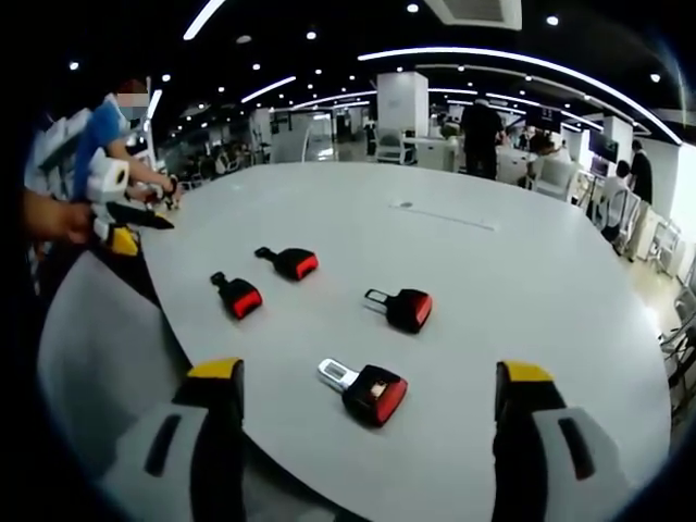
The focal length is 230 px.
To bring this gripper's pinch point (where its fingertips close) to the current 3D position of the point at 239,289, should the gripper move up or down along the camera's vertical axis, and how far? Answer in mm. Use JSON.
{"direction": "up", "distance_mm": 23}

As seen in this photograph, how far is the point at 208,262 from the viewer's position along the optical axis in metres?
0.429

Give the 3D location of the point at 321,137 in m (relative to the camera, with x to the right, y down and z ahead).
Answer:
(-0.996, -3.337, 5.374)

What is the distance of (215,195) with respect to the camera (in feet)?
3.228

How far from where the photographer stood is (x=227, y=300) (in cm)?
28.3

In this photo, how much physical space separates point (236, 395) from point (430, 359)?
208 mm

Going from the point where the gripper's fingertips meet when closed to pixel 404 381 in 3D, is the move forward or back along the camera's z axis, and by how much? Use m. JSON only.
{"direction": "forward", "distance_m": 0.062}

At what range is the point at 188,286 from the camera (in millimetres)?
359

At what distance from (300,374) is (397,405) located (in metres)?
0.109

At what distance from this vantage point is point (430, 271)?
14.32 inches

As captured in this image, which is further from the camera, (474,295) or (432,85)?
(432,85)

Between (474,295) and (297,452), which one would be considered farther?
(474,295)

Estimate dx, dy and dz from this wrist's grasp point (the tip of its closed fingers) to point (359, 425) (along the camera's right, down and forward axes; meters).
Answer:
(-0.004, 0.088, 0.048)

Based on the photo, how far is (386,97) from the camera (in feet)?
12.979

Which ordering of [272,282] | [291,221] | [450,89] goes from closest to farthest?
[272,282] < [291,221] < [450,89]

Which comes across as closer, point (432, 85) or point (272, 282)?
point (272, 282)

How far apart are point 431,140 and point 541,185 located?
1.635 metres

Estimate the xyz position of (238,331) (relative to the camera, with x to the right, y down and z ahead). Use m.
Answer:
(-0.165, 0.093, 0.274)

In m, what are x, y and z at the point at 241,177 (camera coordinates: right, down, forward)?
(-0.765, -0.560, 1.286)

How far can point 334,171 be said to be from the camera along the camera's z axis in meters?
1.099

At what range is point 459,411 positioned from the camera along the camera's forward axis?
0.173 meters

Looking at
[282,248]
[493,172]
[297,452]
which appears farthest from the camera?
[493,172]

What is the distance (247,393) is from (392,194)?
671mm

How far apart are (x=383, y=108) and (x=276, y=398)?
17.351ft

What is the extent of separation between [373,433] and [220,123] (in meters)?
6.796

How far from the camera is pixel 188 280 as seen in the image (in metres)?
0.376

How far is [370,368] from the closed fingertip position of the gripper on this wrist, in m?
0.084
